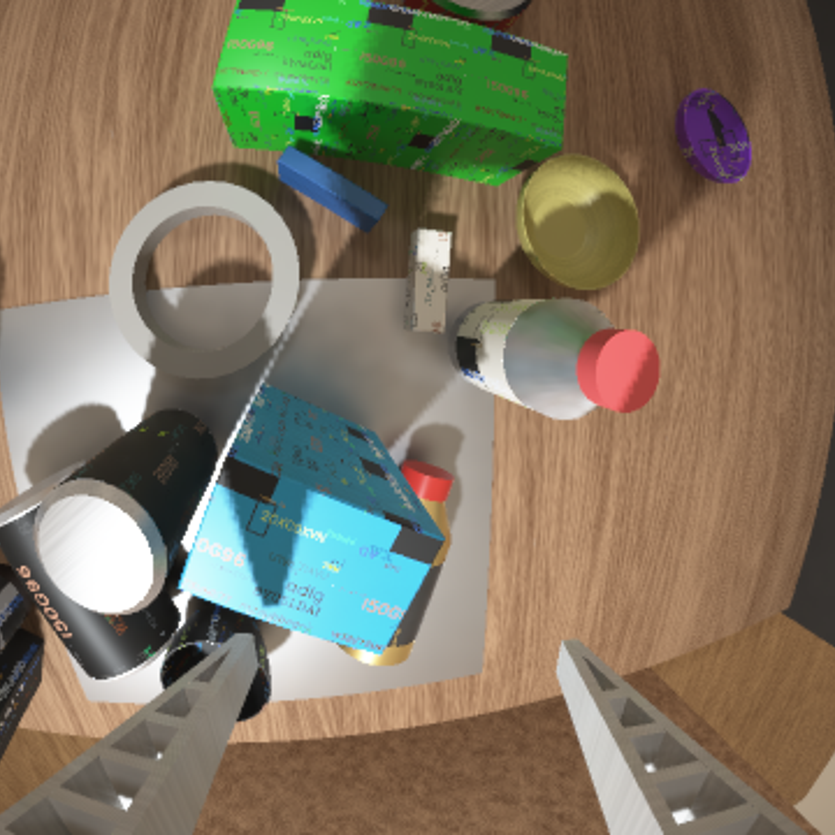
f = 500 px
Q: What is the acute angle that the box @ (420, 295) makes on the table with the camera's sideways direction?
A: 86 deg.
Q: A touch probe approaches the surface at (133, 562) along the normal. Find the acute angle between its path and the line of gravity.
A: 0 deg.
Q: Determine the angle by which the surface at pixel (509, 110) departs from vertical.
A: 90 deg.
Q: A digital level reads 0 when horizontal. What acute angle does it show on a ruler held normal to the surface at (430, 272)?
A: 89 deg.
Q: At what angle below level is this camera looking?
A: 72 deg.
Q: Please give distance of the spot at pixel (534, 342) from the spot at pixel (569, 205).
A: 6 inches.
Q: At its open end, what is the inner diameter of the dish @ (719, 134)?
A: 3 inches.
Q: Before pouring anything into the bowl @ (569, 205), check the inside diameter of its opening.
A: 3 inches.
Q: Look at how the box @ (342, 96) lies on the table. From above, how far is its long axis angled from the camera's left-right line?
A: 7 deg.
